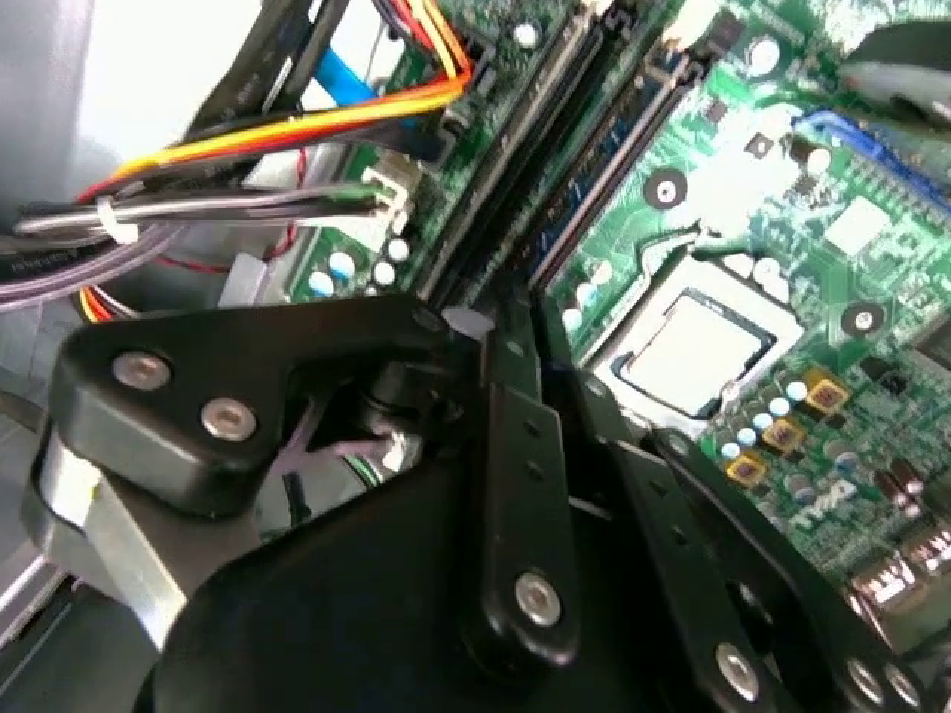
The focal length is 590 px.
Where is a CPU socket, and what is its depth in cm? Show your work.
Location: (705, 333)
Edges: (642, 418), (747, 281)
Span in pixels = √((747 - 642)² + (418 - 281)²) = 173 px
Actual span ≈ 5.4 cm
Distance from the camera = focal length · actual span / span in pixels = 590 · 5.4 / 173 = 18.4 cm
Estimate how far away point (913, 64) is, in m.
0.099
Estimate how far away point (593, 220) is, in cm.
16.8
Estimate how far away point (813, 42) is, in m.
0.142
